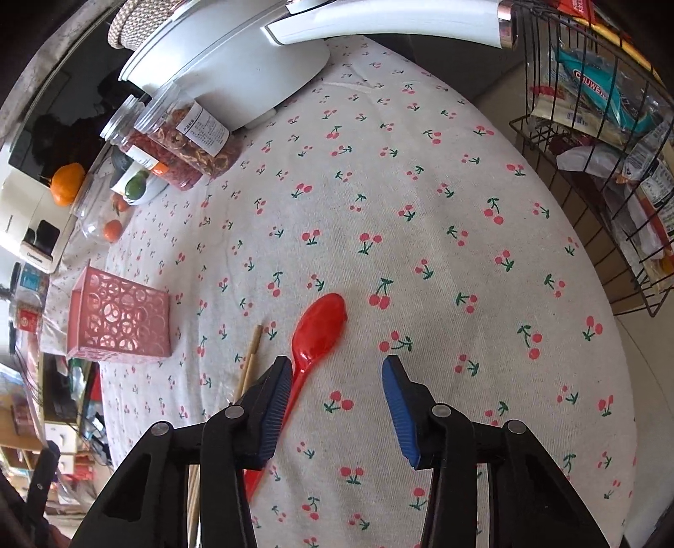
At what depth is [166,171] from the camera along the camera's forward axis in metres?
0.228

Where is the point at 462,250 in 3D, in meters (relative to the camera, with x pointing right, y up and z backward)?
(0.068, 0.026, -0.131)

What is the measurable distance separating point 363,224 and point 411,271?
45 mm

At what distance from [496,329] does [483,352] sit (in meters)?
0.013

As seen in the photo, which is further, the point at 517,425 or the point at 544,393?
the point at 544,393

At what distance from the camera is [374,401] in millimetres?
130

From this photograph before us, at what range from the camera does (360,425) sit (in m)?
0.129

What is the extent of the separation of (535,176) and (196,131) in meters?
0.285

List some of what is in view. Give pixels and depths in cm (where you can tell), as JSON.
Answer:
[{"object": "wire rack", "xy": [598, 169]}, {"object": "red spoon", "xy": [320, 325], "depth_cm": 14.6}, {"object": "pink basket", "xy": [120, 316], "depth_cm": 16.3}]

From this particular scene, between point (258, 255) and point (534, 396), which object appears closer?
point (534, 396)

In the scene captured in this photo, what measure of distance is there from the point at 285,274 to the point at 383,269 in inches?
2.67

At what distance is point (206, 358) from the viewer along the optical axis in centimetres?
18.5

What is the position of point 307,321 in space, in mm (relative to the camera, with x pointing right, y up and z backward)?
(-19, -14, -150)

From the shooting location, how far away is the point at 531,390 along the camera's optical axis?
0.317 feet

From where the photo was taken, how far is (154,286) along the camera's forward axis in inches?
9.59

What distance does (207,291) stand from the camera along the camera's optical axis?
202mm

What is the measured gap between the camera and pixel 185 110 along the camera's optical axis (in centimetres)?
16.4

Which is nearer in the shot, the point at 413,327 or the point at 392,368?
the point at 392,368
